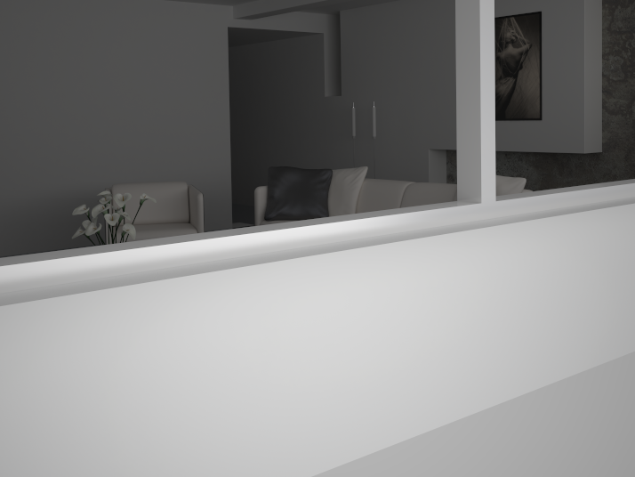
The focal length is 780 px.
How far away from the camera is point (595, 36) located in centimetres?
687

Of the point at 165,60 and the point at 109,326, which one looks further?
the point at 165,60

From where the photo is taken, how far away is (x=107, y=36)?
7689 mm

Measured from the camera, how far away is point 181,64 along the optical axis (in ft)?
27.1

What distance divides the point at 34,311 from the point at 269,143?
8.56 metres

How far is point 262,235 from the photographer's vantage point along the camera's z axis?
2.18 metres

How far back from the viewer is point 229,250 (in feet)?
6.93

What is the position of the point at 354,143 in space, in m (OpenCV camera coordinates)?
(0.42, -1.09, 8.94)

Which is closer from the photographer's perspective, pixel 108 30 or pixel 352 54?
pixel 108 30

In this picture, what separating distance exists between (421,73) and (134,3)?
3.10m

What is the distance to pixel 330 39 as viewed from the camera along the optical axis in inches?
374

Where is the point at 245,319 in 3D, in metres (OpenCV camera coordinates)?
(-0.23, 0.26, 2.56)

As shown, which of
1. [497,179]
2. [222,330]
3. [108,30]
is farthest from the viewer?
[108,30]

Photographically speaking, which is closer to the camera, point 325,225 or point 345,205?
point 325,225

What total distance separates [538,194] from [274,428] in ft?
4.32

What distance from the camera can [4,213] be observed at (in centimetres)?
728

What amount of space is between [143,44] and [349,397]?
19.6 ft

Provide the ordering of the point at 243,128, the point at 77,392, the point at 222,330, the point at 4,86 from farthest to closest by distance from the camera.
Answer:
the point at 243,128, the point at 4,86, the point at 222,330, the point at 77,392

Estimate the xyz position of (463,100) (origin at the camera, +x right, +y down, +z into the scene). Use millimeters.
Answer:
(522, -492, 2763)

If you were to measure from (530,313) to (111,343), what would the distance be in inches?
78.5

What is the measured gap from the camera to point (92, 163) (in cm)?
776

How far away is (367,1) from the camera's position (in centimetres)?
842

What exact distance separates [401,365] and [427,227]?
686mm
